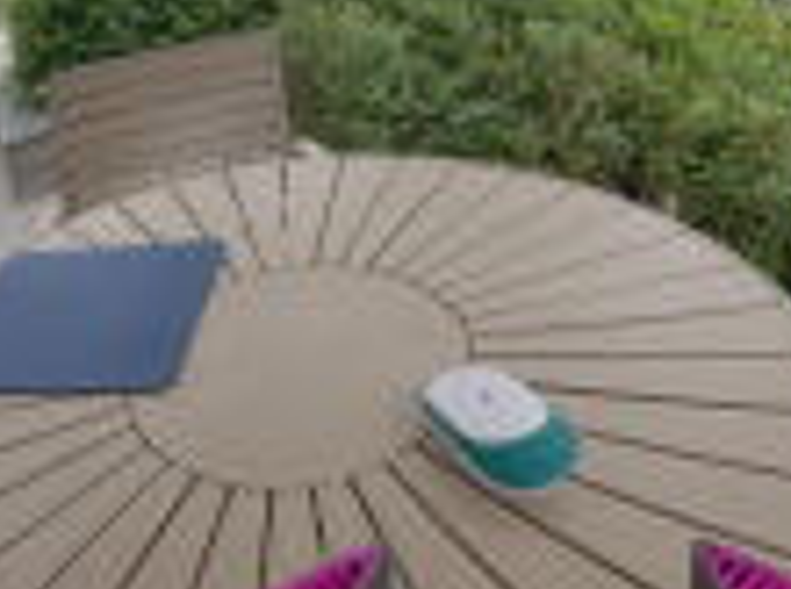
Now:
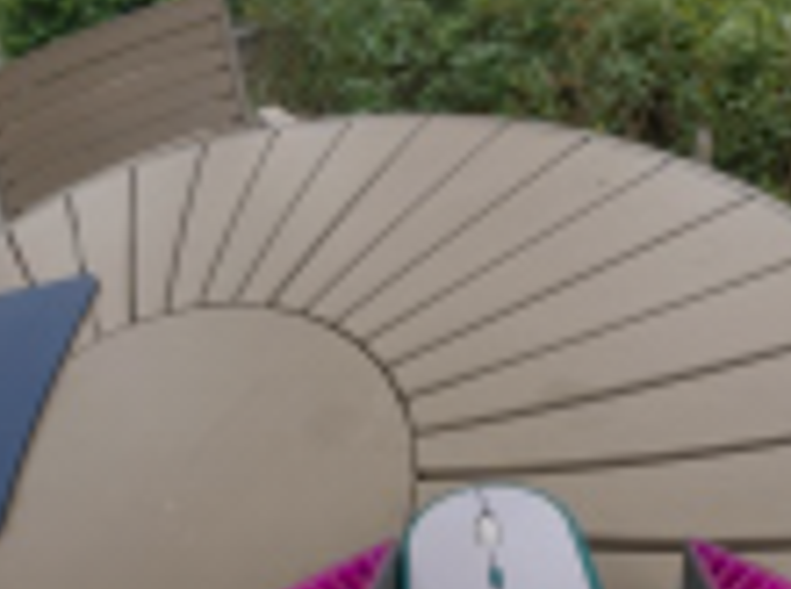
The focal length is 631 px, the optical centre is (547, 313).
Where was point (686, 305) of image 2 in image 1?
[634, 288]
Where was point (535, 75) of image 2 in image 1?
[526, 136]
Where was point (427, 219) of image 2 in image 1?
[467, 228]
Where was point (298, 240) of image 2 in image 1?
[379, 232]
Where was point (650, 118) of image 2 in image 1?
[626, 181]
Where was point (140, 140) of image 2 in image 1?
[191, 153]
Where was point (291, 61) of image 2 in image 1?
[298, 99]
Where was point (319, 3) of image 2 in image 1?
[331, 48]
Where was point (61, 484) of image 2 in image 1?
[224, 356]
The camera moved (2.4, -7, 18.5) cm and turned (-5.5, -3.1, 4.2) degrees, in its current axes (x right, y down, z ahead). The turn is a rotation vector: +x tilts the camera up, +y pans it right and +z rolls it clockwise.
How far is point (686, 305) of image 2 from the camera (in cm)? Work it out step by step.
Match in image 1: (634, 288)
Lens distortion: small
Corrected for the turn = (634, 288) rotated by (5.5, 3.1, -4.2) degrees = (666, 219)
Parallax in y = 219 - 305 = -86 px
Pixels from centre = 219 - 313 = -94 px
Depth = (focal length · move down - pixels from centre · move ahead) / parallax = (631 · (-7) - (-94) · 18.5) / (-86) = (-4417 - (-1739)) / (-86) = -2678 / (-86) = 31.1 cm
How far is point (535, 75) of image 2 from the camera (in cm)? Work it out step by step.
Match in image 1: (526, 136)
Lens distortion: too large to triangulate
Depth ≈ 183.4 cm
